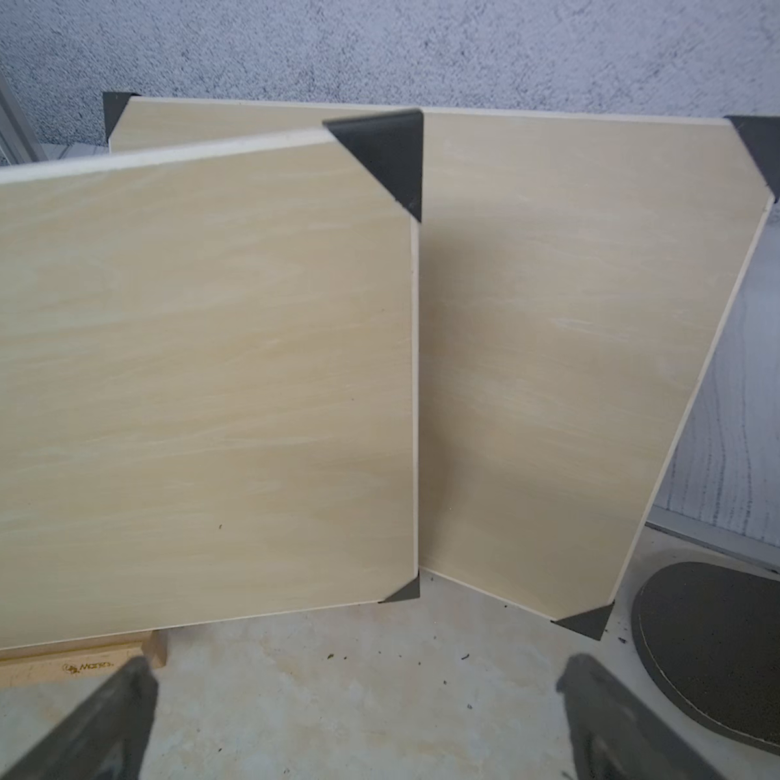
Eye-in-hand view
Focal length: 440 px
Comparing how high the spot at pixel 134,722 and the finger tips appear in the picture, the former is lower.
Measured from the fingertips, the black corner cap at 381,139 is 5.3 inches away.
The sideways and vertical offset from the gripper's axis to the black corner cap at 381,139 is 0.2 inches right and 3.8 inches up.
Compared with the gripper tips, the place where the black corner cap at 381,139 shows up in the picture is higher.
